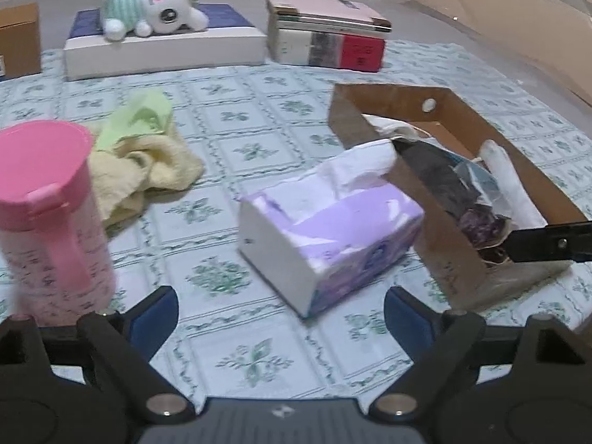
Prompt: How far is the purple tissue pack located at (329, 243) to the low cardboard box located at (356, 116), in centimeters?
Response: 23.6

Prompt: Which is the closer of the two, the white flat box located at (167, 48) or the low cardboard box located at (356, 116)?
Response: low cardboard box

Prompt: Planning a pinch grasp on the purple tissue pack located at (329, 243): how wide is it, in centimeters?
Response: 15.1

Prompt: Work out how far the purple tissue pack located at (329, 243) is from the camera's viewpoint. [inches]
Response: 11.1

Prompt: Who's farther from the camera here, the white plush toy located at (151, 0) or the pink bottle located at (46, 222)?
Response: white plush toy

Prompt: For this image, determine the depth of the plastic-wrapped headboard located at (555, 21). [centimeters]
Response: 107.2

